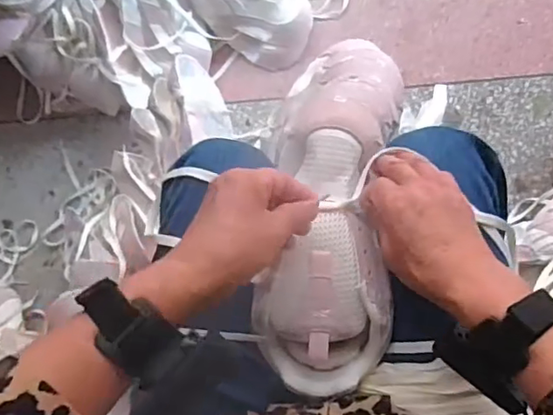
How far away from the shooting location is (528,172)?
91.7cm

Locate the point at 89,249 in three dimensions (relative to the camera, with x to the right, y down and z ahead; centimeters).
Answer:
(-26.4, 6.1, 84.3)

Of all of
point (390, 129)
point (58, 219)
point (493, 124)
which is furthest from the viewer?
point (58, 219)

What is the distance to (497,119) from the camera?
3.087 feet

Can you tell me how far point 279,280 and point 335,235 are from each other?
0.189ft

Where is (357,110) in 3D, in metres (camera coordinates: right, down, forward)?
(0.070, -0.082, 0.475)

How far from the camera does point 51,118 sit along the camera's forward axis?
3.454ft

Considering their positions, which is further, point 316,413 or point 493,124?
point 493,124

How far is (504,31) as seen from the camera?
0.965 metres

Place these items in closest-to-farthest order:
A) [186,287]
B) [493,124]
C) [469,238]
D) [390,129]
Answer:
[186,287]
[469,238]
[390,129]
[493,124]

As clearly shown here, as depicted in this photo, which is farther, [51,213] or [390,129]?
[51,213]

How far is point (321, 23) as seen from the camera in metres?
0.992

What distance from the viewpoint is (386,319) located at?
0.450 metres

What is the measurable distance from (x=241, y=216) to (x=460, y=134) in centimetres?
25.0

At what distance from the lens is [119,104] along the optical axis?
0.984 m

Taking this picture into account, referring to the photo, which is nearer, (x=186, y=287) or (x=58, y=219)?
(x=186, y=287)

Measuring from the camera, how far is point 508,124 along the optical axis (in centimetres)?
93.8

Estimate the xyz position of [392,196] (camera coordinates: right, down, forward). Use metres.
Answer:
(0.086, -0.008, 0.407)

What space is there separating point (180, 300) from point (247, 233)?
5.8cm

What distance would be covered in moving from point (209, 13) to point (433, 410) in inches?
29.08

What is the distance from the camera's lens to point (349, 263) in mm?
447

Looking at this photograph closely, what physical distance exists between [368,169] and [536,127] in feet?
1.968

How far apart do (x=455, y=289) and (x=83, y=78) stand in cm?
76.8
